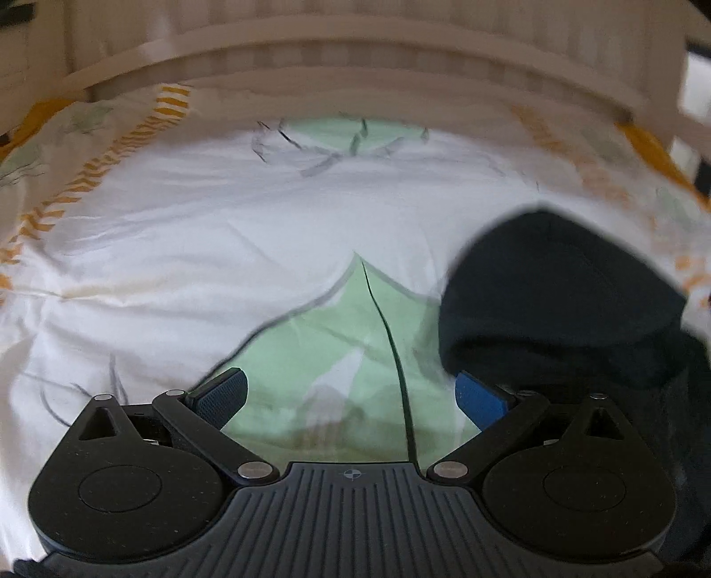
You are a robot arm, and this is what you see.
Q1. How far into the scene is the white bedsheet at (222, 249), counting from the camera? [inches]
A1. 8.9 inches.

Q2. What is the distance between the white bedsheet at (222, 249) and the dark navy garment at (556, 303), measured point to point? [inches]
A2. 9.0 inches.

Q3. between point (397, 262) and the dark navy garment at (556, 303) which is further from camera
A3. Point (397, 262).

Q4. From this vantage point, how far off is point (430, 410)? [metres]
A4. 0.161 metres.

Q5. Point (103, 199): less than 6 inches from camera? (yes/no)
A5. No.

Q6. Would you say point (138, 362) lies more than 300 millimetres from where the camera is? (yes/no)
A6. No.

